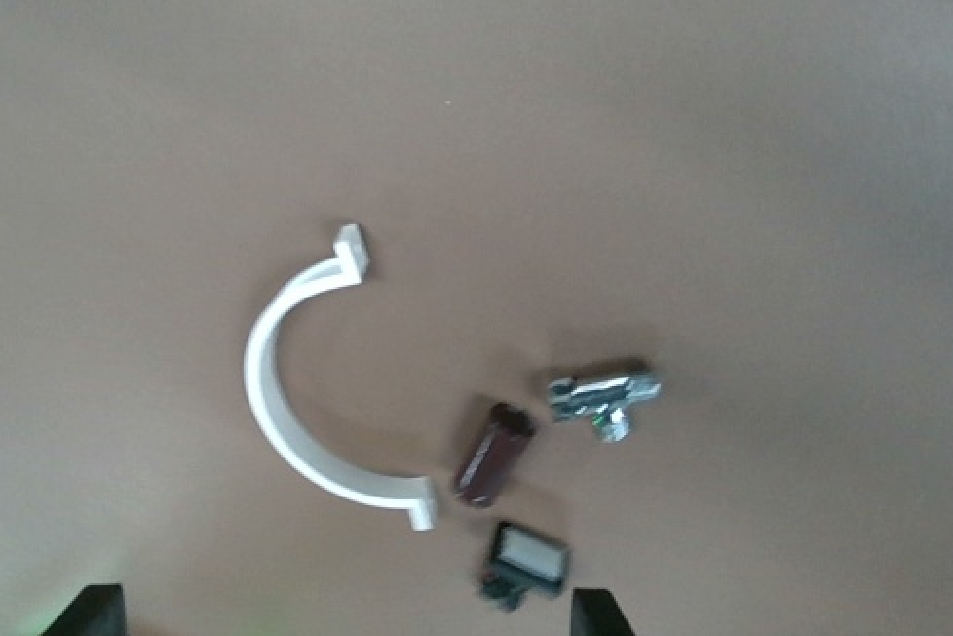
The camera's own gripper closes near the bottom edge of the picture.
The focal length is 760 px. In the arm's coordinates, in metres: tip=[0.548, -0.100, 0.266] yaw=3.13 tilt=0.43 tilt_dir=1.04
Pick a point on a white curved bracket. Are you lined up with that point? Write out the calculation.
White curved bracket: at (365, 486)
Spot straight below the gripper: (489, 235)
Offset right in the picture ≈ -0.073 m
Offset up in the picture ≈ -0.168 m
Picture right, in the arm's axes = (cos(yaw), sin(yaw)) = (cos(3.13), sin(3.13)) = (-1.000, 0.012)
Picture up, in the arm's axes = (-sin(yaw), cos(yaw)) = (-0.012, -1.000)
Move = offset right × picture right + offset up × picture up = -0.073 × (-1.000, 0.012) + (-0.168) × (-0.012, -1.000) = (0.075, 0.167) m
Goal = tip + move = (0.548, -0.100) + (0.075, 0.167) = (0.623, 0.067) m
Length of the move = √(0.075² + 0.167²) = 0.183 m
Lined up (within 0.02 m)? 0.183 ≥ 0.02, so no
